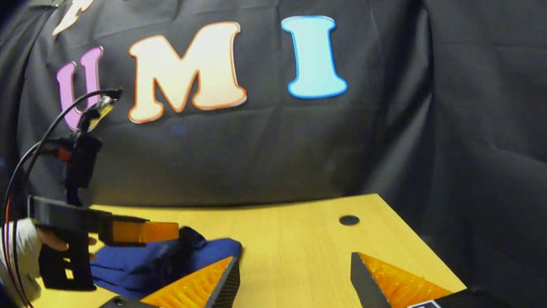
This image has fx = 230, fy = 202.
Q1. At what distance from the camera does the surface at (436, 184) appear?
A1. Roughly 67.1 cm.

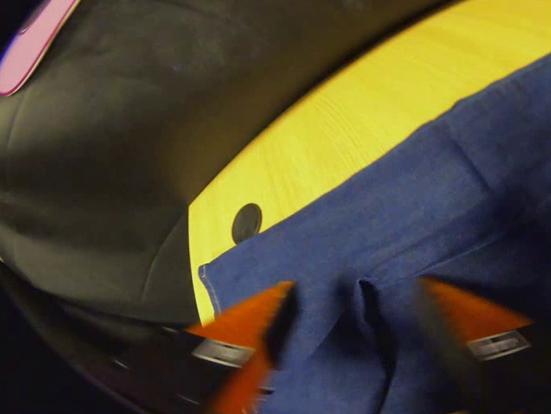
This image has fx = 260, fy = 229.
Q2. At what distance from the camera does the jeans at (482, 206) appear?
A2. Roughly 12.5 cm.

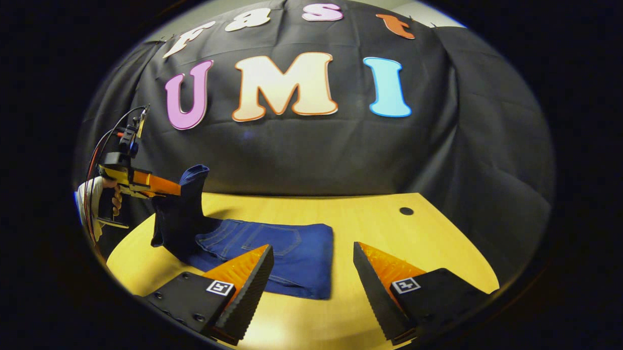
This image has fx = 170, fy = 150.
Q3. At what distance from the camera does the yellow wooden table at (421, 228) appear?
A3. Roughly 38.7 cm.

